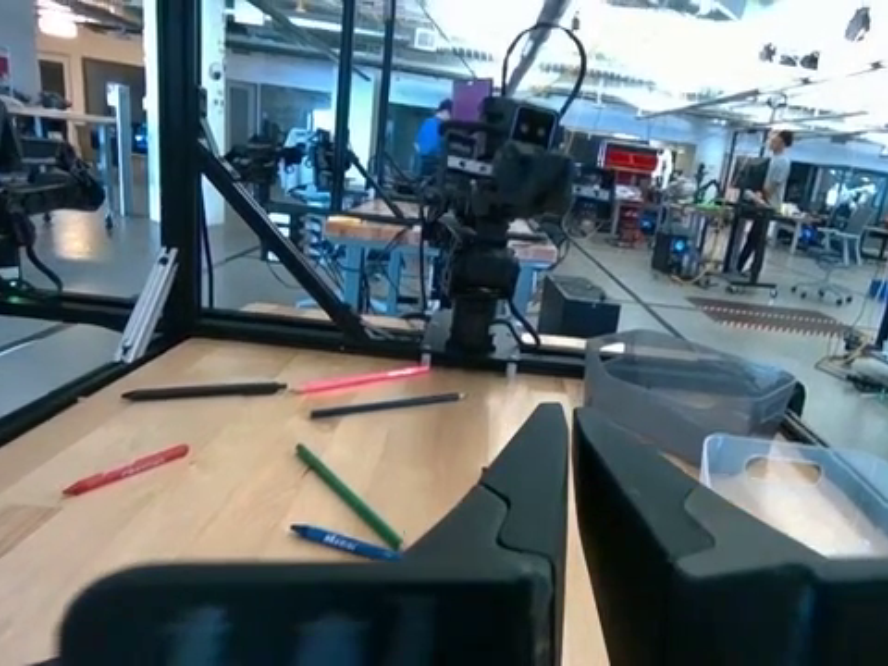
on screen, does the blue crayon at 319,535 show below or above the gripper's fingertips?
below
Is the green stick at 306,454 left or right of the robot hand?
left
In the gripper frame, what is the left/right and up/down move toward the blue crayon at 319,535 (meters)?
left: 0.143 meters, down: 0.208 meters
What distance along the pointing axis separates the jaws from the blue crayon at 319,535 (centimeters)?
roughly 22.6 centimeters
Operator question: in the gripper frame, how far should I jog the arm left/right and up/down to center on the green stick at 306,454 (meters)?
left: 0.186 meters, down: 0.211 meters
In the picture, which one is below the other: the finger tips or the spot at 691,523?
the spot at 691,523
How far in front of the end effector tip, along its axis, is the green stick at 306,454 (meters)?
roughly 0.330 meters
